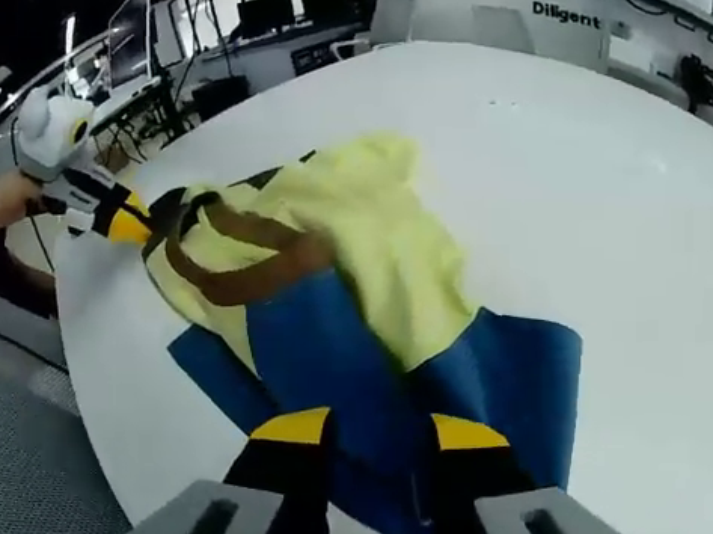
Input: Between the spot at [351, 267] and the spot at [359, 61], what's closest to the camera?
A) the spot at [359, 61]
B) the spot at [351, 267]
Output: B)
Input: What is the depth value of the spot at [145, 494]?
A) 21.7 centimeters
B) 12.0 centimeters
Output: B)
Input: I'm trying to figure out if the spot at [362, 300] or the spot at [581, 230] is closer to the camera. Which?
A) the spot at [362, 300]
B) the spot at [581, 230]
Output: A)
Input: Checking: how far is the spot at [241, 52] from my camera right now?
A) 188.3 centimeters
B) 1132.7 centimeters
C) 622.8 centimeters
D) 342.4 centimeters
Output: A)
